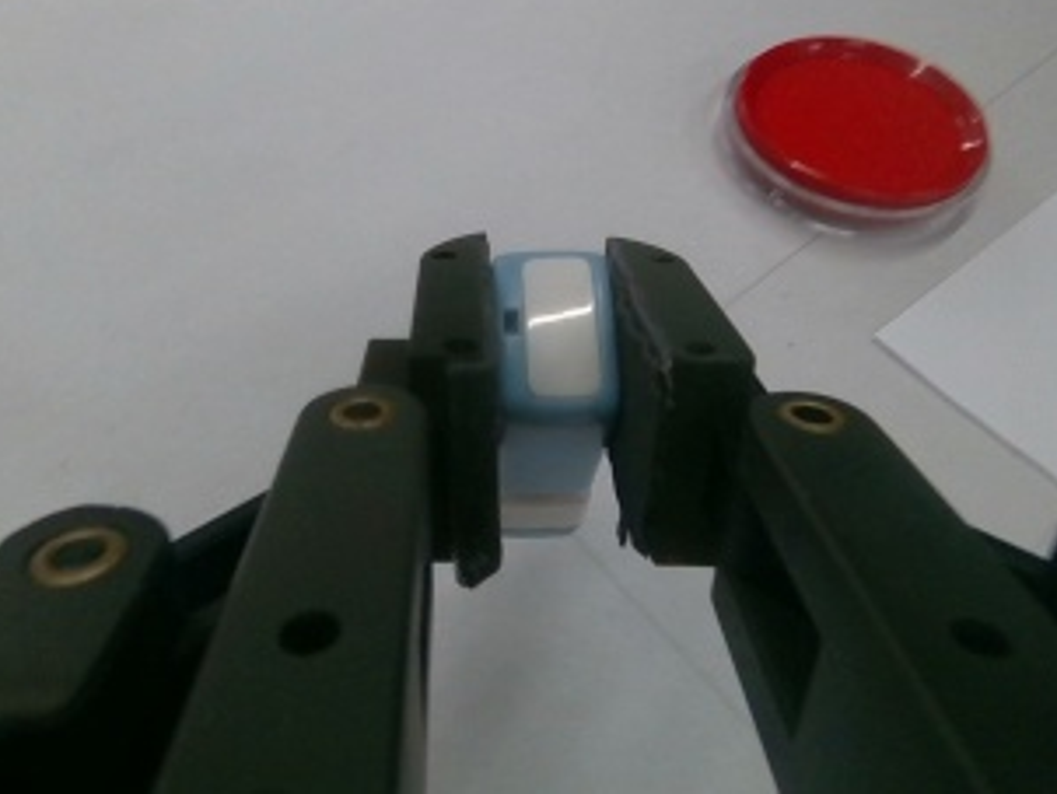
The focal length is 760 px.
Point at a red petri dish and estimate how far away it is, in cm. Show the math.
Position in the image: (862, 127)
Endpoints: (733, 131), (985, 131)
Size in pixels = 985 − 733 = 252 px
Physical size ≈ 7.7 cm
Distance from the camera = focal length × physical size ÷ size in pixels = 760 × 7.7 ÷ 252 = 23.2 cm
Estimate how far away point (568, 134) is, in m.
0.24
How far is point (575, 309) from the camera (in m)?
0.10
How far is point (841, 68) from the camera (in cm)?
24.6
